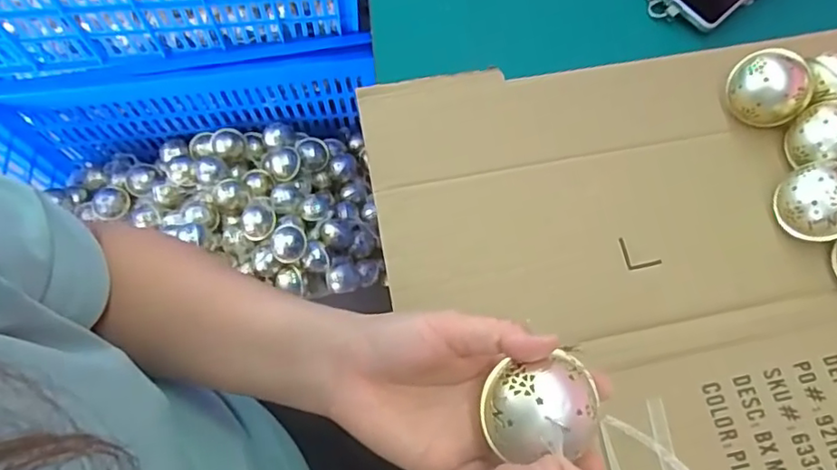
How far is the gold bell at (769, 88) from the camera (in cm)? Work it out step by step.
Edges: (724, 88), (814, 88)
Physical size ≈ 7.4 cm
Size in pixels = 814 − 724 = 90 px
Focal length ≈ 570 px
Depth = focal length × physical size ÷ size in pixels = 570 × 7.4 ÷ 90 = 46.9 cm
